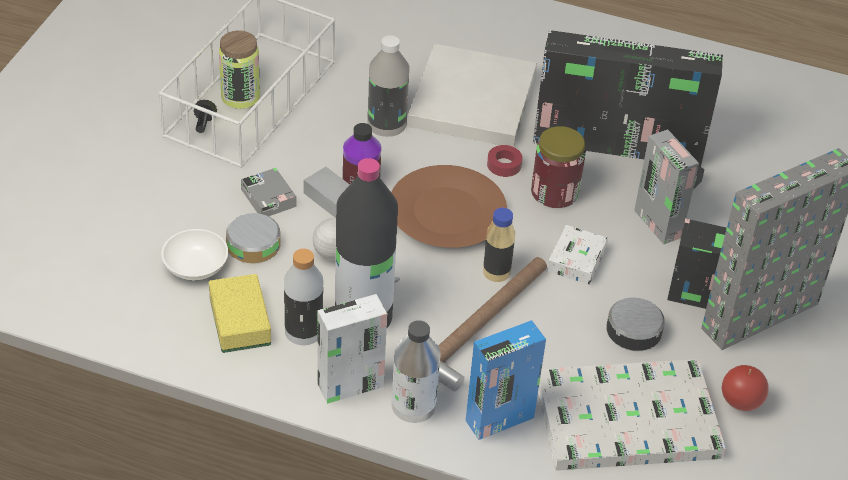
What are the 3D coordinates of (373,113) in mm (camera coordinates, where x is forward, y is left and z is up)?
(2778, 85, 213)

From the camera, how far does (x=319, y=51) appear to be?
2851mm

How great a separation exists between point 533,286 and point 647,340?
0.684 ft

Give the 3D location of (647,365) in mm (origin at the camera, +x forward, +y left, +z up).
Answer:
(2440, -330, -185)

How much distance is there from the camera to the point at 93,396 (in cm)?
357.8

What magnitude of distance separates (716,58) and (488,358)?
739 mm

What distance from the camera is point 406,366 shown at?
7.520 ft

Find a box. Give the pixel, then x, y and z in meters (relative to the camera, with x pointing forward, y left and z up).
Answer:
(696, 263), at (2.496, -0.412, -0.036)

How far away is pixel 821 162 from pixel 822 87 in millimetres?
616

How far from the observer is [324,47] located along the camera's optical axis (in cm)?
296.1

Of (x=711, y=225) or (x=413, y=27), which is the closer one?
(x=711, y=225)

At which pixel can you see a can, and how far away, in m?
(253, 238), 2.568 m

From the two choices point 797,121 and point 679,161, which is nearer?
point 679,161

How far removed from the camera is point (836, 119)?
9.485 ft

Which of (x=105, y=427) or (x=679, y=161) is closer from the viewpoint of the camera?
(x=679, y=161)

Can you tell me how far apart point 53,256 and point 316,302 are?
45.3cm

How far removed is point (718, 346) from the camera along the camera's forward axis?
8.213ft

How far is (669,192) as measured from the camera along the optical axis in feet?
8.477

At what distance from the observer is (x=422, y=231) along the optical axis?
2632 mm
